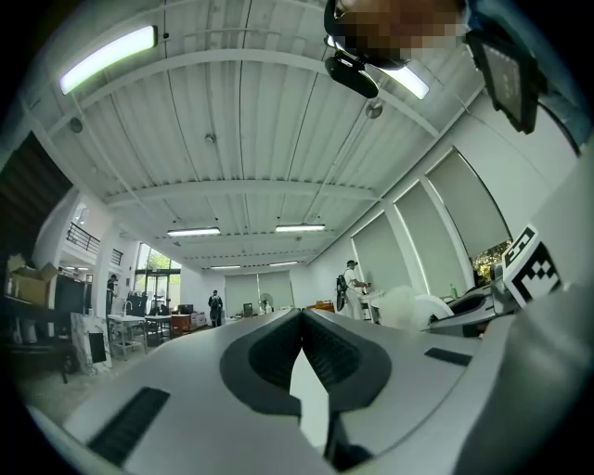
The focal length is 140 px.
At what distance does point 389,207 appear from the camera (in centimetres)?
265.7

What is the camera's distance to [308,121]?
135.5 cm

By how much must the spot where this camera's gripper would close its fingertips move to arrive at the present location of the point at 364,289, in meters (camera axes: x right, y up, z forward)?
(1.752, -1.334, 3.390)

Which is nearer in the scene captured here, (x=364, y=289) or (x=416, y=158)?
(x=416, y=158)

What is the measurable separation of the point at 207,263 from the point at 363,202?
5.363 metres

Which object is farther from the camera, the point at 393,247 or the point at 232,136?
the point at 393,247

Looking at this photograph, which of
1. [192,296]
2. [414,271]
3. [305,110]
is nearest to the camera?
[305,110]

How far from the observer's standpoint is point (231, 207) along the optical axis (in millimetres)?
2526

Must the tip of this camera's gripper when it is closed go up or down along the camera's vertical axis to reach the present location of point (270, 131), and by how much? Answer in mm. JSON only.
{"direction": "up", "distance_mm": 1334}

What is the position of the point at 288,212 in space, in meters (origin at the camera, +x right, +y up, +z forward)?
(-0.248, 0.574, 3.034)

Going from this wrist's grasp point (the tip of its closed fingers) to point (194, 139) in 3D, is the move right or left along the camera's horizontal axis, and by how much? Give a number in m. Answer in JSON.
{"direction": "left", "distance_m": 1.270}

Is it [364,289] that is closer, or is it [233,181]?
[233,181]

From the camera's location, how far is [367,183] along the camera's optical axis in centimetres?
249.7

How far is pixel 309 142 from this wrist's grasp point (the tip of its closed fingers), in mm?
2005

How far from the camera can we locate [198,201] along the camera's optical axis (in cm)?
217.4

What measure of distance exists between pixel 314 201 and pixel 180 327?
5259mm

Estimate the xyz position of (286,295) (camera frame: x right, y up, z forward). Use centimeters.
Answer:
(-55.7, -239.5, 568.6)

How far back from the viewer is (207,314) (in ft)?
15.848

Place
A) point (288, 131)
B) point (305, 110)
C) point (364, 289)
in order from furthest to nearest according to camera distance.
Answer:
point (364, 289)
point (288, 131)
point (305, 110)

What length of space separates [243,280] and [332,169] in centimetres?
557.2

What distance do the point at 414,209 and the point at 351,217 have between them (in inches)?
62.22

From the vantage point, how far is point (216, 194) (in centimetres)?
187.6

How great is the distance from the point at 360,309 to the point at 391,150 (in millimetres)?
3170

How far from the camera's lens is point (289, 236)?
3.873 m

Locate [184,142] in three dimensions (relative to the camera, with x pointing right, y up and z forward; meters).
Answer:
(-1.405, 1.182, 1.220)

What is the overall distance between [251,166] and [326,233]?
116.77 inches

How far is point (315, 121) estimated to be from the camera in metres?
1.352
